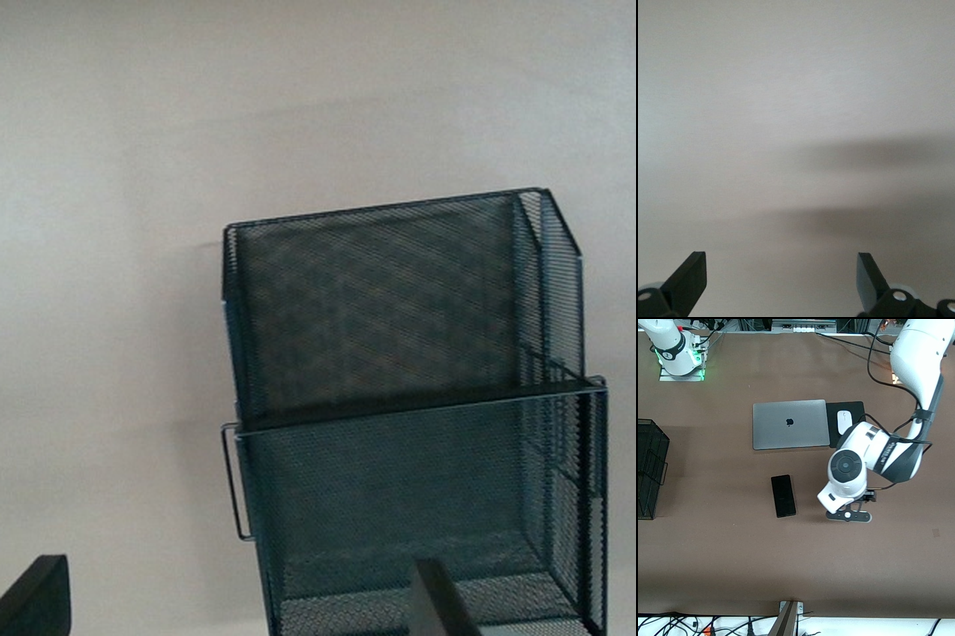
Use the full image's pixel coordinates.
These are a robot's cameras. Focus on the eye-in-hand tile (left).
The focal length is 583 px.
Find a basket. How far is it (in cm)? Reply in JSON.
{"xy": [401, 452], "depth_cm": 54.2}
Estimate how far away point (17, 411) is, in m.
0.540
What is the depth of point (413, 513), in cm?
55.5
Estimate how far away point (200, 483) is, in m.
0.556
